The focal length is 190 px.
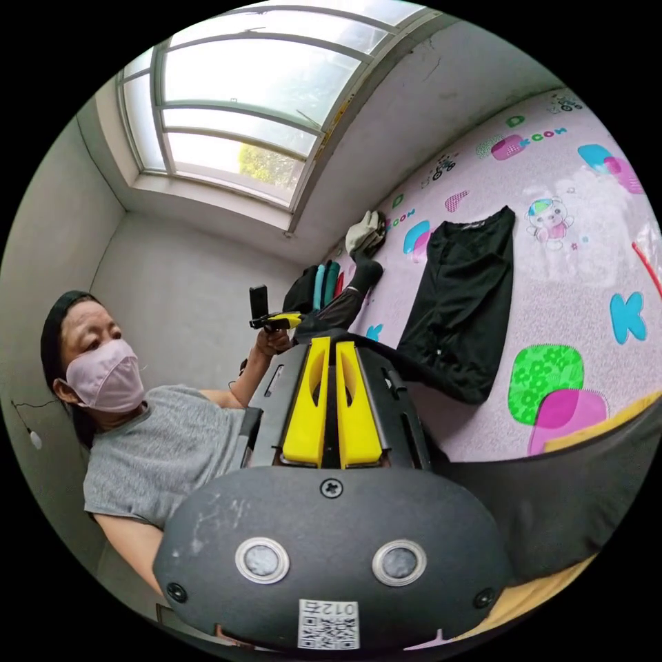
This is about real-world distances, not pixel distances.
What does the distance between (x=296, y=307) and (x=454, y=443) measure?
1.020 metres

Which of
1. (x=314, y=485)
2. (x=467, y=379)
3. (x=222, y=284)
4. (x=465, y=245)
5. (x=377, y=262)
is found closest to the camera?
(x=314, y=485)

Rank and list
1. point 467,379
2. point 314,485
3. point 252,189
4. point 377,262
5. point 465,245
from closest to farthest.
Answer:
point 314,485 < point 467,379 < point 465,245 < point 377,262 < point 252,189

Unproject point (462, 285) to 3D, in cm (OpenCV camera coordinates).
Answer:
(32.5, -12.6, 41.2)

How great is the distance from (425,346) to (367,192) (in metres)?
1.134

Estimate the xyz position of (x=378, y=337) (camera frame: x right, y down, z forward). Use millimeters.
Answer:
(172, 5, 722)

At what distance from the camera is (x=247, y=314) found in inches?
82.56

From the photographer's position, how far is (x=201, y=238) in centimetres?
176.5

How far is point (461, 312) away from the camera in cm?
39.9

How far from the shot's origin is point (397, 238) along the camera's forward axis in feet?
2.623

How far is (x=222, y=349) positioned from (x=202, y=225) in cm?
144.8

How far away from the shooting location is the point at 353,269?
111.4cm

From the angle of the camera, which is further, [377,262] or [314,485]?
[377,262]

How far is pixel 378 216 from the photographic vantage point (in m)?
0.912

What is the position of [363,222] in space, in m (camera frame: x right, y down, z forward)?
(0.167, -0.616, 0.937)

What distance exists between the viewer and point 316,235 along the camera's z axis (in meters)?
1.667

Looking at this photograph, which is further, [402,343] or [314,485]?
[402,343]

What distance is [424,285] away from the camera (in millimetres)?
542

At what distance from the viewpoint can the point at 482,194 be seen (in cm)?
39.2

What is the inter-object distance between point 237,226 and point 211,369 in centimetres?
159.7

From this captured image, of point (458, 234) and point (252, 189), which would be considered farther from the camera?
point (252, 189)

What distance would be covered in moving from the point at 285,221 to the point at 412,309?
167.5cm

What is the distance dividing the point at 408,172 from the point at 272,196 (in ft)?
4.475
